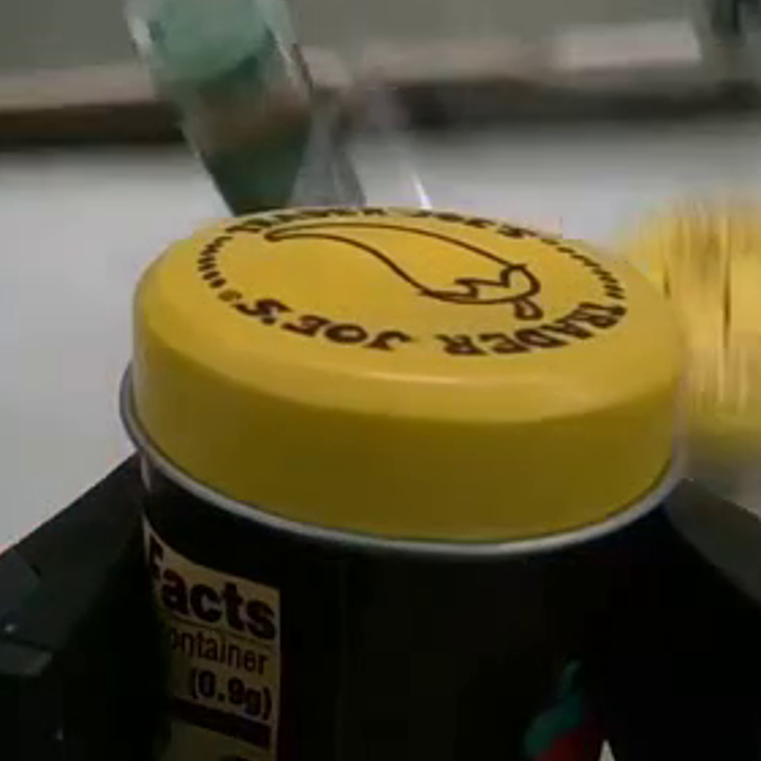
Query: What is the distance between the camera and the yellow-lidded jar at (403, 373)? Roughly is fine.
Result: Somewhere near 6 cm.
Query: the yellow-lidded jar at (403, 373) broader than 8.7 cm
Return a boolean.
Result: false
